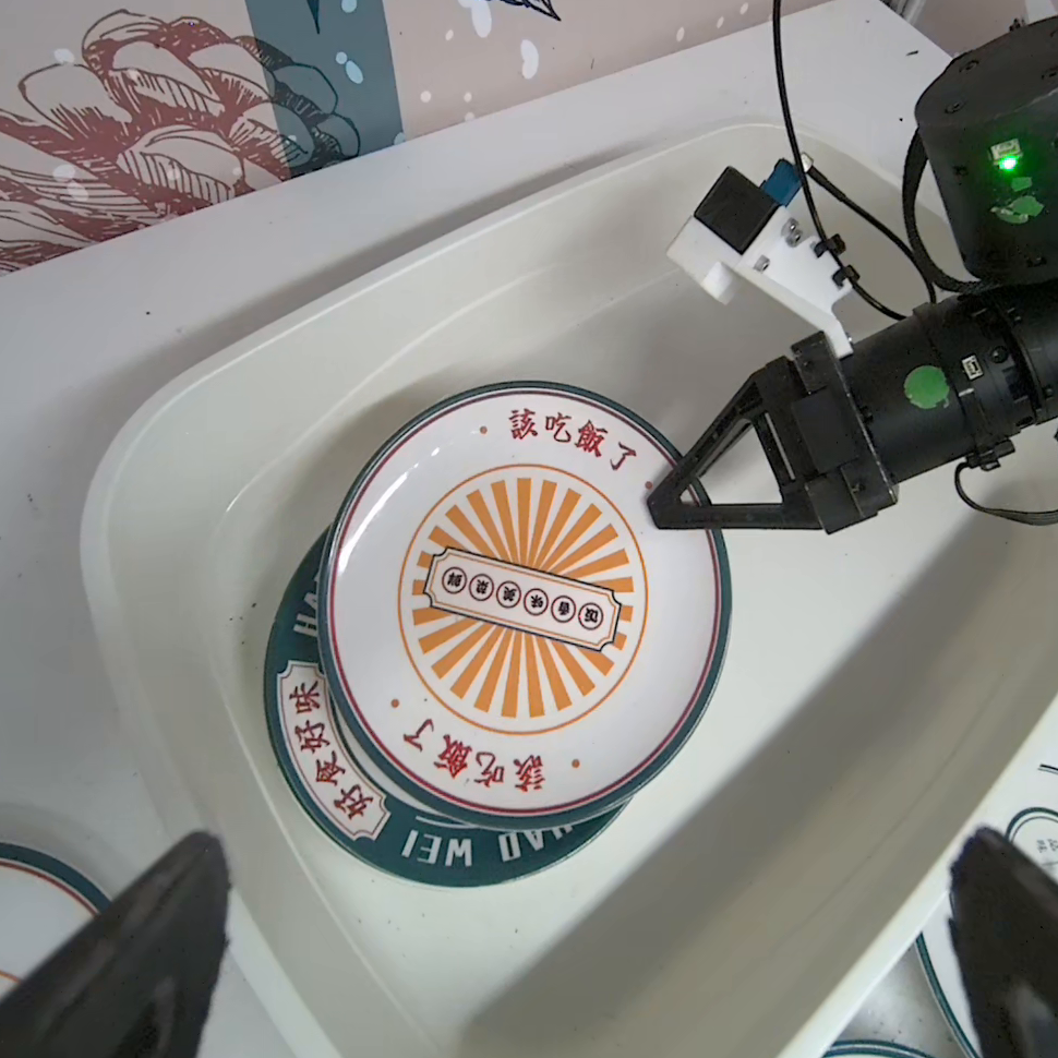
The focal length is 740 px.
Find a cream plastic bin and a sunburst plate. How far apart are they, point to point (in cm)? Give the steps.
Cream plastic bin: at (158, 598), depth ≈ 29.9 cm
Sunburst plate: at (524, 598), depth ≈ 33.6 cm
Gap in the image plane ≈ 14.5 cm
Depth gap = 33.6 - 29.9 = 3.7 cm
Distance = sqrt(gap in the image plane^2 + depth gap^2) = sqrt(14.5^2 + 3.7^2) = 15.0 cm
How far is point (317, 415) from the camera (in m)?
0.37
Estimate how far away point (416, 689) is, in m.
0.32
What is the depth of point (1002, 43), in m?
0.24
